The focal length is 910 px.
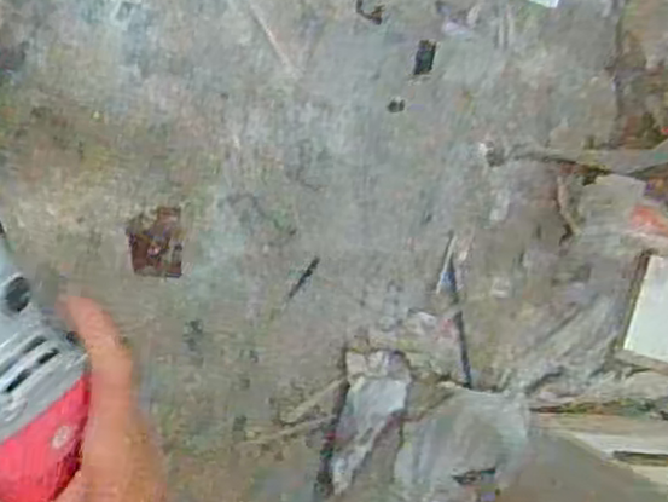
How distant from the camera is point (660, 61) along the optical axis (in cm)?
117.4

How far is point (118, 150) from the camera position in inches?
39.64

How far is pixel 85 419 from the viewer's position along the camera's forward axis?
1.258ft

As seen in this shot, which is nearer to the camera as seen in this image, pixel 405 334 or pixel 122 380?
pixel 122 380

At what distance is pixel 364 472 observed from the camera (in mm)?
1102

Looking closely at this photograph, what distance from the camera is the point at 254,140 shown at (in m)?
1.044

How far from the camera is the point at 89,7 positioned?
97.0 cm

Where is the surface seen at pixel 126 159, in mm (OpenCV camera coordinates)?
(-238, -105, 1011)

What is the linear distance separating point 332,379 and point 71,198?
369 mm

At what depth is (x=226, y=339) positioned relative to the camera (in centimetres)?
106.8

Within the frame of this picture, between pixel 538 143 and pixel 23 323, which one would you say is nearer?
pixel 23 323

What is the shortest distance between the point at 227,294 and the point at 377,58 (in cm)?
32.2

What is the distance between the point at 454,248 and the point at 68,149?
466 mm

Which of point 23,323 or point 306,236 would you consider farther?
point 306,236

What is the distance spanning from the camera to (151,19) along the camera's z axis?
991 millimetres

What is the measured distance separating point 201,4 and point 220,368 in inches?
16.46

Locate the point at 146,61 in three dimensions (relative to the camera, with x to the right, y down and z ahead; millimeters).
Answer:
(-212, -213, 998)

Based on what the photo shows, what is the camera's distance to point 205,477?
106.6 centimetres

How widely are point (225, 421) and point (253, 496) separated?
0.310ft

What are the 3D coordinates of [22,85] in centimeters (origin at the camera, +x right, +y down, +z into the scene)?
(-34.6, -18.4, 96.5)

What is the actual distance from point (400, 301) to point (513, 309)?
5.17 inches
